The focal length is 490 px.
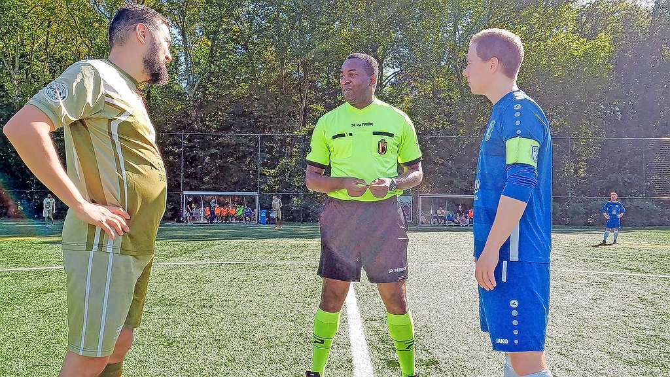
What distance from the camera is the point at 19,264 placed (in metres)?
8.73

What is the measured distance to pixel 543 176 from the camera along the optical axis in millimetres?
2256

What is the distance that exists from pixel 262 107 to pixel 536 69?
15910 millimetres

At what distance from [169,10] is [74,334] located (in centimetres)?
2940

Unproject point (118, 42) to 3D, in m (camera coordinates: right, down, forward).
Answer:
(-0.98, -0.66, 2.23)

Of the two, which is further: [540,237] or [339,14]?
[339,14]

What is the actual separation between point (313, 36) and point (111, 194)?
85.6 feet

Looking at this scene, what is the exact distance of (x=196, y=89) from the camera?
29062mm

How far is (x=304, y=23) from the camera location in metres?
27.0

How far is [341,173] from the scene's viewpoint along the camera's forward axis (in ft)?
10.9

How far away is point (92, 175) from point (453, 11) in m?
29.2

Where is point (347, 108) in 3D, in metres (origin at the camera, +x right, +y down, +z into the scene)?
(0.09, -0.54, 3.35)

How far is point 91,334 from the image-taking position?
2.06 meters

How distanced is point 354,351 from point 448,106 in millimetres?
26674

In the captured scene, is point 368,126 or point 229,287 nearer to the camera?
point 368,126

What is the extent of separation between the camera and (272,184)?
2508 centimetres

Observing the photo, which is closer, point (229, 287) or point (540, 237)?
point (540, 237)

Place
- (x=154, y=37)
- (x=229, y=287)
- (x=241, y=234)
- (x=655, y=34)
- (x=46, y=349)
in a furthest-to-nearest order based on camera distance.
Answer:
(x=655, y=34) → (x=241, y=234) → (x=229, y=287) → (x=46, y=349) → (x=154, y=37)

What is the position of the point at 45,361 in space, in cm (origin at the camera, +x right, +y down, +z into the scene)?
(-216, 129, 367)

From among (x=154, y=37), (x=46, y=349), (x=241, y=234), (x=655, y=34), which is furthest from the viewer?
(x=655, y=34)

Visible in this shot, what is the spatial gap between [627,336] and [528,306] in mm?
3062

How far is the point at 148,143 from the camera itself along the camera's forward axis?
7.43 ft

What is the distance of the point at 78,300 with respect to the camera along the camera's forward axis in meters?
2.05
